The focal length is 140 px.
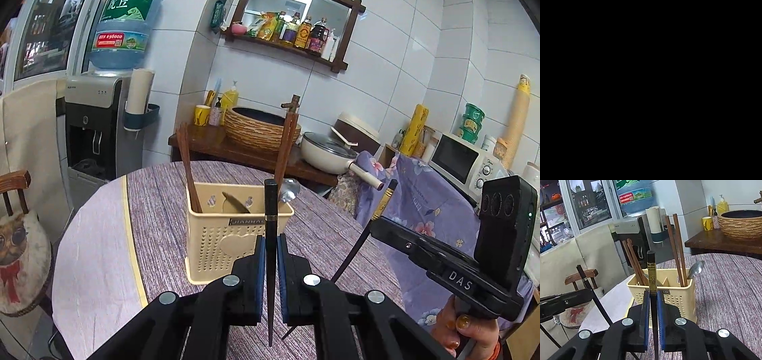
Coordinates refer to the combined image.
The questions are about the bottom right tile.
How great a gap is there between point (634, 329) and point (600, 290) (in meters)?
0.85

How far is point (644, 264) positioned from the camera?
1.12m

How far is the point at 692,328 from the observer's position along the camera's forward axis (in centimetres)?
7.3

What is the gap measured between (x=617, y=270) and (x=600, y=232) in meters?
0.35

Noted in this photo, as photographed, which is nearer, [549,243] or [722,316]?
[722,316]

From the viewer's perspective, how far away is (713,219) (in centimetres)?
98.8

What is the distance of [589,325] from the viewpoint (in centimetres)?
42.1

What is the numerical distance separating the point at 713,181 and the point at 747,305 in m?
1.06

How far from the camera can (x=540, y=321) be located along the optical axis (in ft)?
0.31

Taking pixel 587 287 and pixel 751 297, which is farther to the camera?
pixel 751 297

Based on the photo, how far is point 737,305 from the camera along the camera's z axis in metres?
0.33

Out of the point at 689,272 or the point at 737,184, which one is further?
the point at 737,184

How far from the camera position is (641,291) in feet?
0.96

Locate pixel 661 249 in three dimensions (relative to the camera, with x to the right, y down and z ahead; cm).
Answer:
(8.1, -14.9, 102.1)

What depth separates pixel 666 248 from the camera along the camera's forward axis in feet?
3.47

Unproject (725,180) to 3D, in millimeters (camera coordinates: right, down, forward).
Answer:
(605, -709, 835)

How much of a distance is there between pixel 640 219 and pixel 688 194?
42.3 centimetres
